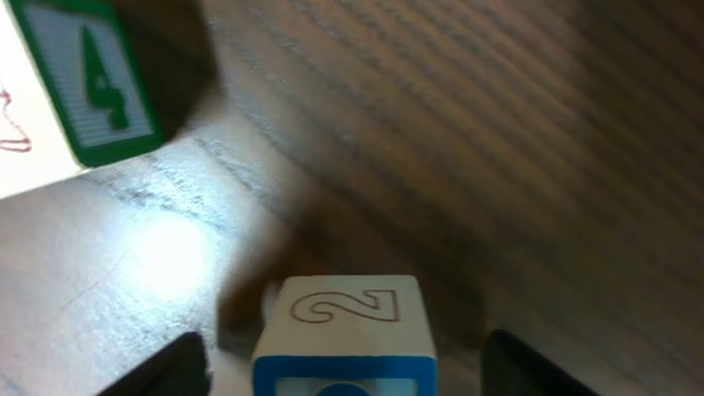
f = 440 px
Tell me how far into the scene the point at (96,278) sits, measured from the camera. Give it in inches. Leave out the unit.
3.9

Depth to the point at (85,243), please. Give it in inches. Leave out the unit.
3.8

Give me the range from the camera to the point at (98,253). Give it in inches. Leave out the unit.
3.8

Find the depth of the point at (294,161). Give it in inches. Leave out the unit.
3.6

Measure the point at (98,253) to the point at (294,161), straight line. Give it in inches. Leave out the unit.
2.0

Which is at a greater distance from the camera, the point at (124,51) or the point at (61,116)?
point at (124,51)

Measure the point at (61,116) to the point at (96,278), straight line. Give it in inches. Leave out the unit.
2.0

How far away from the viewer does the point at (309,235) sit in inches? Leave out the unit.
3.7

